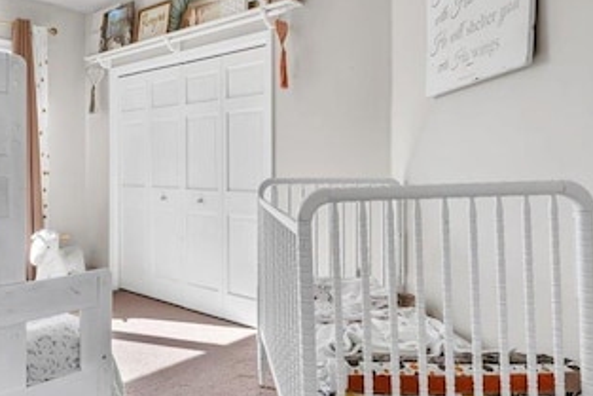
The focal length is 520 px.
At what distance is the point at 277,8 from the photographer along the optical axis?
9.69ft

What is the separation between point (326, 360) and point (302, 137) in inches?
76.2

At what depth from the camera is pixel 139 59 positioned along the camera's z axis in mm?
3831

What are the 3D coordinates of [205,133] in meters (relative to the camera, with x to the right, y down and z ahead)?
(-0.65, -0.45, 3.51)

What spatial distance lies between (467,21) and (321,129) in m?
1.23

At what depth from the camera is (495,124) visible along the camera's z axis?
1.77 meters

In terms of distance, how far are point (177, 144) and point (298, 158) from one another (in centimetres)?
108

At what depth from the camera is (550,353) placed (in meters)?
1.52

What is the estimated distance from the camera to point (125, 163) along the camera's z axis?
13.3 feet

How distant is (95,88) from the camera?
13.6 feet

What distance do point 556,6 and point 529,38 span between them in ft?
0.34

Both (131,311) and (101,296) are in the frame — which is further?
(131,311)

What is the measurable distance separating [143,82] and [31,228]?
55.9 inches

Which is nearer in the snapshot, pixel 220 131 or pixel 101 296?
pixel 101 296

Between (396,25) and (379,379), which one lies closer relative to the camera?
(379,379)

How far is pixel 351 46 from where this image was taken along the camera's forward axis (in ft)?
9.32

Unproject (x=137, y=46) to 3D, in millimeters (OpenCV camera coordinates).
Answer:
(-1184, -1123, 3626)

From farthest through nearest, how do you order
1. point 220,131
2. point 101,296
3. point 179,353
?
point 220,131 → point 179,353 → point 101,296

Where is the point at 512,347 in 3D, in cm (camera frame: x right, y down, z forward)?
(61, 43, 165)

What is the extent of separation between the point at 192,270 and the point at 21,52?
7.00 ft

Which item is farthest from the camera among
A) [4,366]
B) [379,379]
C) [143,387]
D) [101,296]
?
[143,387]

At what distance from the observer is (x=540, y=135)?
1549mm

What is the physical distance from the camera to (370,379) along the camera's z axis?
1.16 meters
